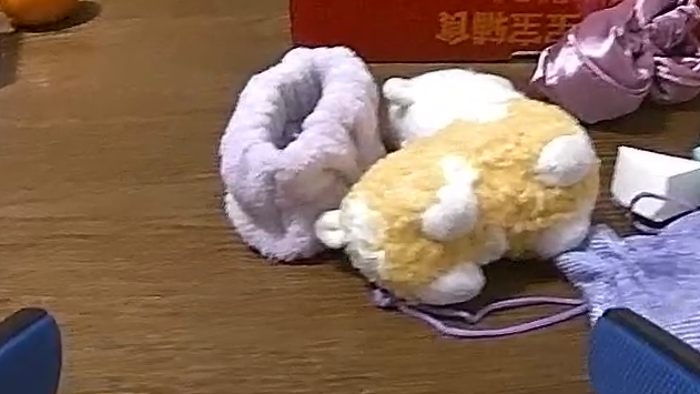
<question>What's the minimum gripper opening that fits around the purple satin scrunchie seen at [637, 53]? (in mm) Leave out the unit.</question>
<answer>55</answer>
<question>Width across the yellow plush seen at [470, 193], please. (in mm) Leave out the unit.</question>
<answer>52</answer>
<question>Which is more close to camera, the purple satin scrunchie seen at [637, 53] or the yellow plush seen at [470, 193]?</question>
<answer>yellow plush</answer>
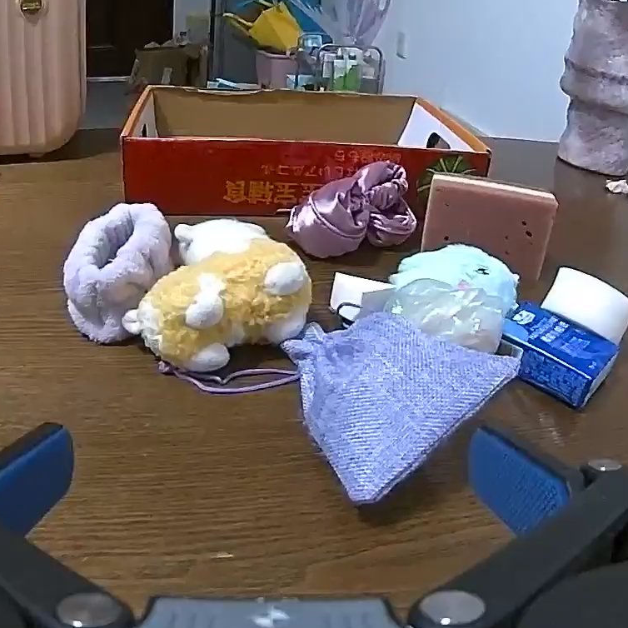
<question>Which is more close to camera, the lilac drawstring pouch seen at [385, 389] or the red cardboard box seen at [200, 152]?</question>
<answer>lilac drawstring pouch</answer>
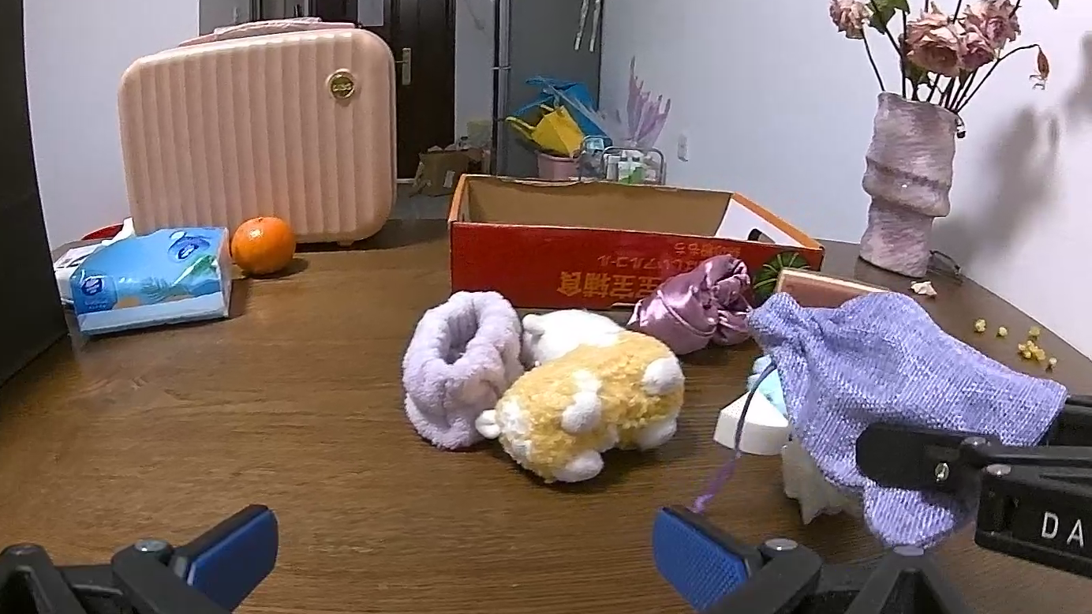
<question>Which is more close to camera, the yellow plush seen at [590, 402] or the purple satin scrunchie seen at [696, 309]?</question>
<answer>yellow plush</answer>
